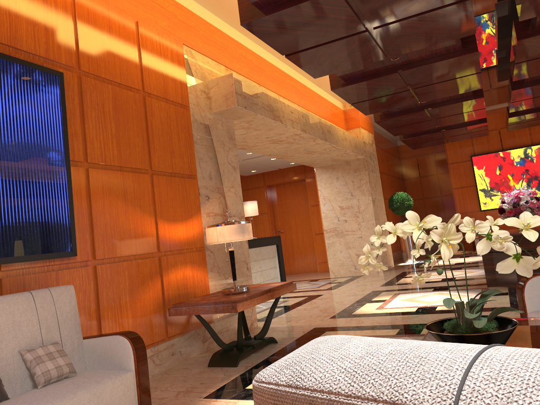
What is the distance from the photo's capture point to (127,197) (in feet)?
13.8

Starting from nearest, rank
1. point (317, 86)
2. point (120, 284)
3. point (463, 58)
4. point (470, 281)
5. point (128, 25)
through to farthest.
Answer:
1. point (120, 284)
2. point (128, 25)
3. point (463, 58)
4. point (470, 281)
5. point (317, 86)

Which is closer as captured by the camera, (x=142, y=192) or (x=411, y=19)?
(x=142, y=192)

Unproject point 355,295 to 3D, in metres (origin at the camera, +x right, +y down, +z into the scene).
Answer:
(1.41, 1.84, 7.72)

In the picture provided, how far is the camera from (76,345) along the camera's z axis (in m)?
3.08

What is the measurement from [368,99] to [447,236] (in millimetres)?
6829

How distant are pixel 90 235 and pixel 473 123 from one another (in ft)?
34.6

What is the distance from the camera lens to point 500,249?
5.61 feet

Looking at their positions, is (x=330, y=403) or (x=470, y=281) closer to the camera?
(x=330, y=403)

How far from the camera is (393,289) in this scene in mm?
7829

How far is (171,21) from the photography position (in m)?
5.35

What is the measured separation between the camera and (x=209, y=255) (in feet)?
17.4

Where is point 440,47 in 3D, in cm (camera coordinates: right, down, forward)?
(233, -187, 639)

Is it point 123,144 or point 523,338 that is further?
point 123,144

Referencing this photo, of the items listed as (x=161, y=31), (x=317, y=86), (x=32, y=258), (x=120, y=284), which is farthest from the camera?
(x=317, y=86)

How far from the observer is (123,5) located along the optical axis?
15.2ft

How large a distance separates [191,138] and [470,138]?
1178 centimetres

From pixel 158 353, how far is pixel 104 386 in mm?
1611

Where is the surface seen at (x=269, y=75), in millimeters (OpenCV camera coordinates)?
(-4, -1776, 7676)

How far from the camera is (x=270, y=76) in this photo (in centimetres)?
769

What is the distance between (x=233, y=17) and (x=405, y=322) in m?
4.53

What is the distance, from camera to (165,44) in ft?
16.8

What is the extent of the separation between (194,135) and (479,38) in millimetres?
5854
